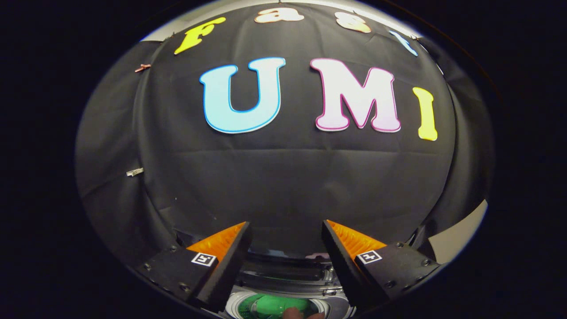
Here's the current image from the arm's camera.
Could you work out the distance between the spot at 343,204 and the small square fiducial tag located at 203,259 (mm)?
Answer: Roughly 553 mm.
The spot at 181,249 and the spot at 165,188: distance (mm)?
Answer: Roughly 752 mm.
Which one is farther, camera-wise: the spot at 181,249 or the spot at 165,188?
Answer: The spot at 165,188.
